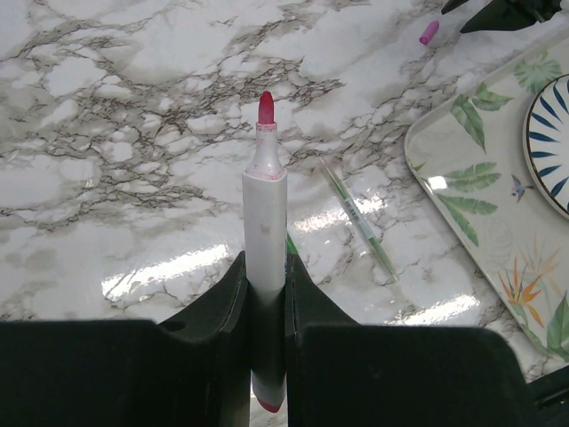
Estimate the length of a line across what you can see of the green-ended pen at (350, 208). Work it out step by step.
True span ≈ 15.1 cm
Edge pixels: (320, 158), (394, 279)
Apparent span = √((394 − 320)² + (279 − 158)²) = 142 px
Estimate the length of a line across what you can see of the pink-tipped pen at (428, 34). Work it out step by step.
True span ≈ 3.4 cm
Edge pixels: (422, 43), (438, 21)
Apparent span = √((438 − 422)² + (43 − 21)²) = 27 px
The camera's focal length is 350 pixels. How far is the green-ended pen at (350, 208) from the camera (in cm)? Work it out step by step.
Depth = focal length × true span ÷ apparent span = 350 × 15.1 ÷ 142 = 37.2 cm
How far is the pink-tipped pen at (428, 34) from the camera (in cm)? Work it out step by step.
Depth = focal length × true span ÷ apparent span = 350 × 3.4 ÷ 27 = 44.1 cm
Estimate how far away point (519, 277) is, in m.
0.383
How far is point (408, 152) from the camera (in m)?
0.391
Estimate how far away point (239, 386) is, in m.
0.092
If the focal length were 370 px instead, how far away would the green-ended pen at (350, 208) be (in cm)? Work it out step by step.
Depth = focal length × true span ÷ apparent span = 370 × 15.1 ÷ 142 = 39.3 cm
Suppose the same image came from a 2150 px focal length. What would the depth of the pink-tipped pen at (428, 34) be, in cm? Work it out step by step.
Depth = focal length × true span ÷ apparent span = 2150 × 3.4 ÷ 27 = 270.7 cm
